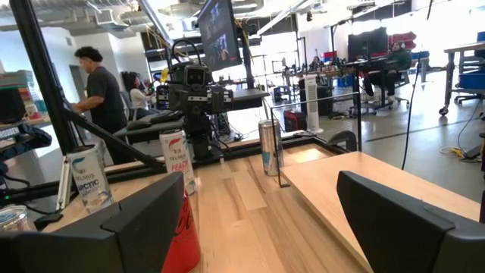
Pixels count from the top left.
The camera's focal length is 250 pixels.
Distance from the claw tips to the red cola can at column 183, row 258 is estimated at two hundred seventy-four millimetres.
